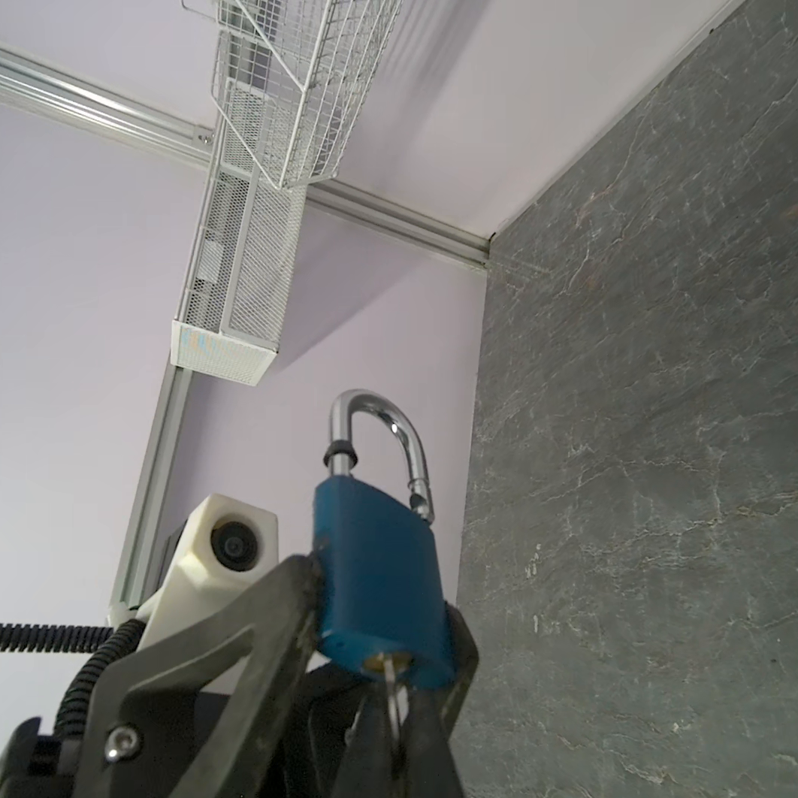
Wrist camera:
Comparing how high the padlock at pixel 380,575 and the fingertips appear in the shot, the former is higher.
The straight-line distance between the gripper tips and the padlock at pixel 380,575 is 26 mm.
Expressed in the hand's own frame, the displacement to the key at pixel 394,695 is 1 mm to the right, 2 mm up and 4 mm forward.
